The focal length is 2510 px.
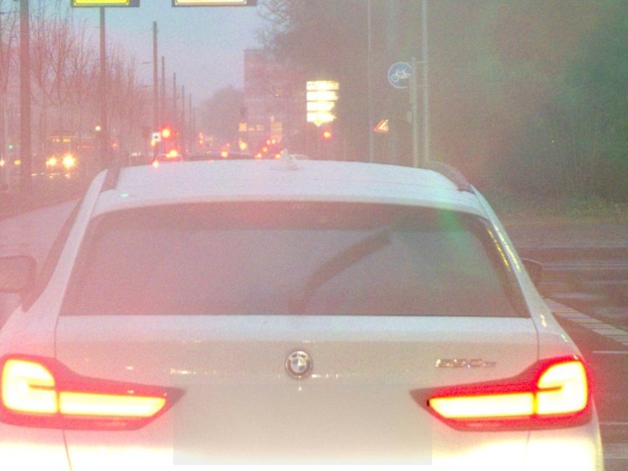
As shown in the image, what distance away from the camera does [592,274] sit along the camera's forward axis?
6503mm

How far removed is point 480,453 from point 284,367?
1.83ft

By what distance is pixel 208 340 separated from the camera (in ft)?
21.3

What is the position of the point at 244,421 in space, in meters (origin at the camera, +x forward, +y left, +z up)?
(6.45, 0.18, -0.47)

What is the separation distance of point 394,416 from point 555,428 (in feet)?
1.38

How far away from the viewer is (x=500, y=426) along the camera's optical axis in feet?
21.4

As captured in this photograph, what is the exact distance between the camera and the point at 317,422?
648 centimetres

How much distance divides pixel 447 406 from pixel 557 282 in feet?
1.41

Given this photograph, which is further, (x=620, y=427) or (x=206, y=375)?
(x=620, y=427)

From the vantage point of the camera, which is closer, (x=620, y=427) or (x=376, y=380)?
(x=376, y=380)

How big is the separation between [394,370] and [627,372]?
23.8 inches

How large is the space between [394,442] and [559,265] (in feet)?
2.07

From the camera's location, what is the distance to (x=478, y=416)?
21.1 feet

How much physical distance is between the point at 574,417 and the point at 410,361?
45 cm

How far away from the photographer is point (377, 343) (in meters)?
6.45

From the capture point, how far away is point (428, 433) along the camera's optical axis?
6487mm

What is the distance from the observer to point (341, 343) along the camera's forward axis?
6445mm

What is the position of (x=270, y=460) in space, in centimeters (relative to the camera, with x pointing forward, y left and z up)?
(642, 11, -57)

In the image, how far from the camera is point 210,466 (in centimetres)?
646

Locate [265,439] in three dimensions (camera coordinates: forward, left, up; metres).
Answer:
(6.43, 0.13, -0.52)
